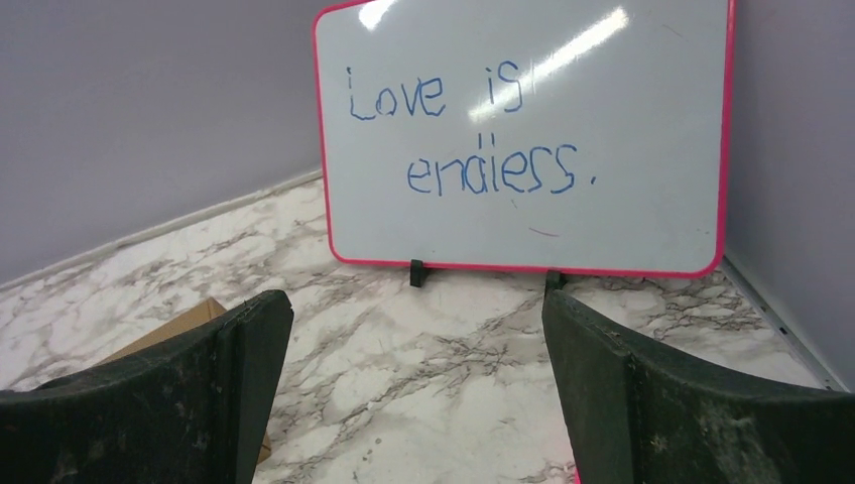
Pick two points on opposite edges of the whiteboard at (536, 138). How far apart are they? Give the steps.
True size: about 41.6 cm
Edges: (322, 138), (727, 138)
Apparent size = 727 - 322 = 405 px
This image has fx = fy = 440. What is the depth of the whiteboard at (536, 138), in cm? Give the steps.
Distance = focal length * true size / apparent size = 440 * 41.6 / 405 = 45.2 cm
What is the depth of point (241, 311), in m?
0.119
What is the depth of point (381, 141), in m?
0.498
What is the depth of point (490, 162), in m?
0.449
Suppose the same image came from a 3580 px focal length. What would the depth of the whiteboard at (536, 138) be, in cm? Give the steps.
Distance = focal length * true size / apparent size = 3580 * 41.6 / 405 = 367.7 cm
